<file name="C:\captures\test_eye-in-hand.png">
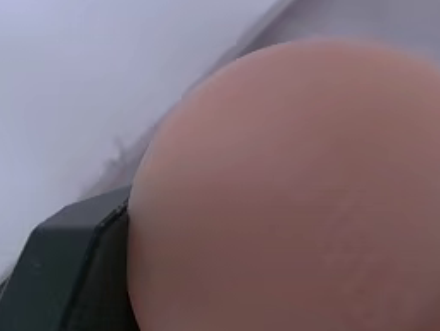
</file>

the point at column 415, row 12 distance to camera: 181 mm.
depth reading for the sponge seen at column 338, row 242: 84 mm.
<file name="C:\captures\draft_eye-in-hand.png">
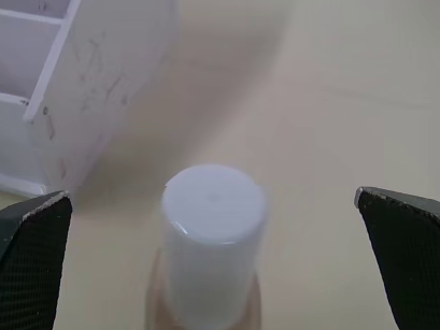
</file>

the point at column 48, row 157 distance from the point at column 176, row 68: 154 mm.
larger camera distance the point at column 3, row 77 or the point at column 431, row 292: The point at column 3, row 77.
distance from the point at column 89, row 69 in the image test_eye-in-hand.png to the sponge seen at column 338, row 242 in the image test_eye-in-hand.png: 85 mm.
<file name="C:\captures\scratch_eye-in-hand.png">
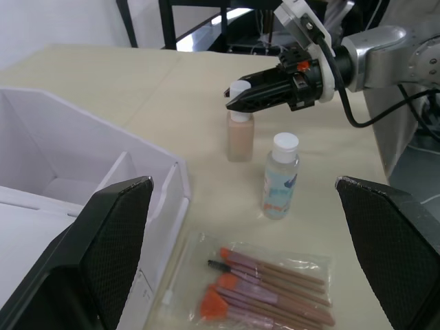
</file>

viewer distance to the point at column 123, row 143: 270 mm.
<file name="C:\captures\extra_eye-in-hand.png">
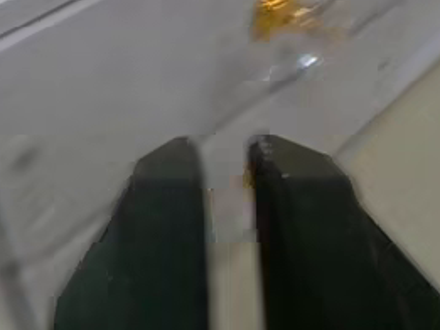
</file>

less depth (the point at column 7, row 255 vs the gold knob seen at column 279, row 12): The point at column 7, row 255.
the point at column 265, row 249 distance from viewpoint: 84 mm.
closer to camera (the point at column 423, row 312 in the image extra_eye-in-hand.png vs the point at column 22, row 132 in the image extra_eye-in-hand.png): The point at column 423, row 312 in the image extra_eye-in-hand.png.
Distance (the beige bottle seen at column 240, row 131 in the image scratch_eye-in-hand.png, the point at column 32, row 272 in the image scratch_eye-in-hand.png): 293 mm.
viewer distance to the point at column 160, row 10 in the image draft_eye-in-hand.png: 289 mm.
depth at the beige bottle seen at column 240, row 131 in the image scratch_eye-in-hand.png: 334 mm.
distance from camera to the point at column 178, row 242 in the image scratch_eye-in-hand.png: 289 mm.
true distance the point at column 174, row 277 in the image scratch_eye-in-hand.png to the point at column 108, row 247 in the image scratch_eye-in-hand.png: 215 mm.
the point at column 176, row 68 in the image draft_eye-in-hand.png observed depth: 317 mm.
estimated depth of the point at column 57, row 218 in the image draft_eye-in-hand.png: 87 mm.
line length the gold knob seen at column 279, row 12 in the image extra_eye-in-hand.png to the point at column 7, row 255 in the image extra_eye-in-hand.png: 79 mm.
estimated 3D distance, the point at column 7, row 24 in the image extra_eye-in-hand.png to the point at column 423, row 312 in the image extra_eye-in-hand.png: 70 mm.
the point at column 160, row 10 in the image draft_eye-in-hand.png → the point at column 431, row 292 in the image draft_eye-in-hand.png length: 260 mm.
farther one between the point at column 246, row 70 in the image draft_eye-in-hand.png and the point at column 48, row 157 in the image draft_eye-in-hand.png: The point at column 246, row 70 in the image draft_eye-in-hand.png.
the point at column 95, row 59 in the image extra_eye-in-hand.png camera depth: 114 mm.
